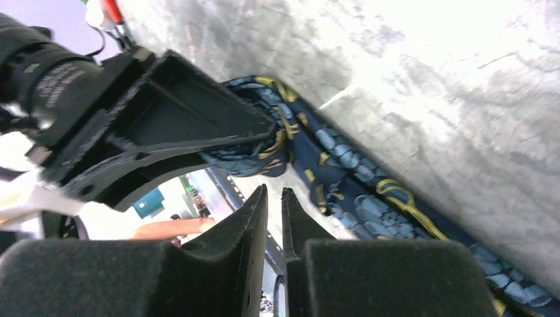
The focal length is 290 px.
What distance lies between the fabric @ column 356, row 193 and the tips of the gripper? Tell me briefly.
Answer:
Something like 0.042 m.
